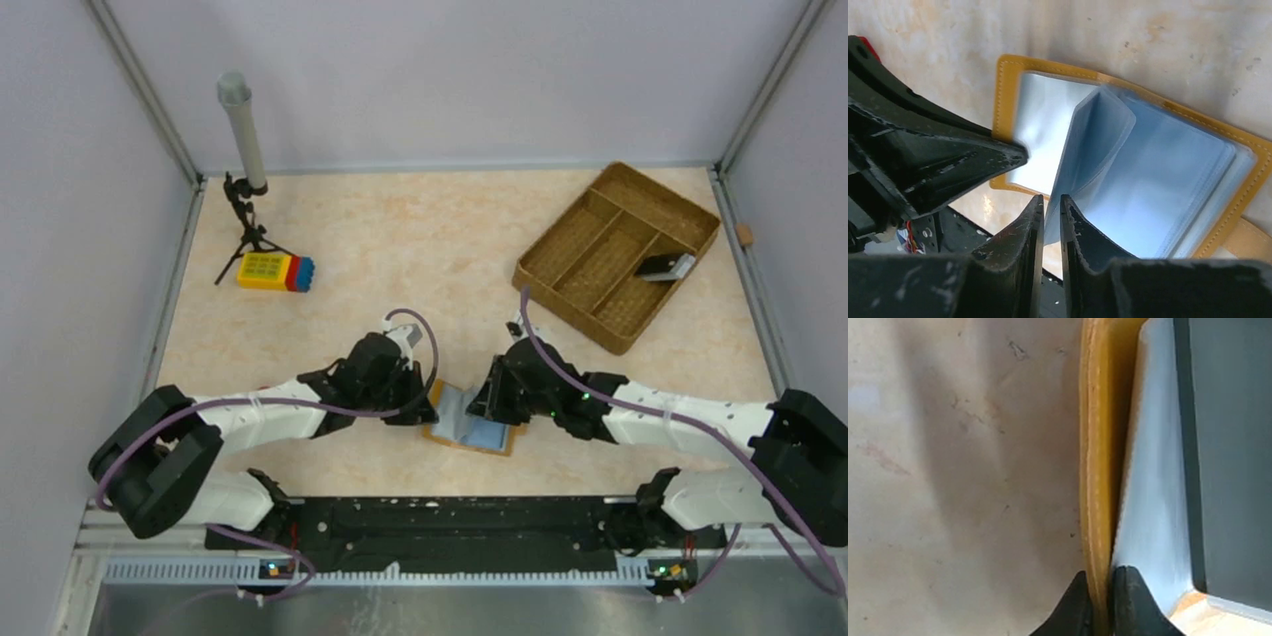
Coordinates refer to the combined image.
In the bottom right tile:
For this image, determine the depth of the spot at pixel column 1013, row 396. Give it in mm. 145
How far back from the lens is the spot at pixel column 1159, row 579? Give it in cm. 16.2
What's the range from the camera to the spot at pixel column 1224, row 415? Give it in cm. 15.5
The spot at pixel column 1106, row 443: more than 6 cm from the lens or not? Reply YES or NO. YES.
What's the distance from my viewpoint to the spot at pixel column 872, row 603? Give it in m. 0.141
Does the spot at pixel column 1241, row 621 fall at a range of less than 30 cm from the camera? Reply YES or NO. YES.
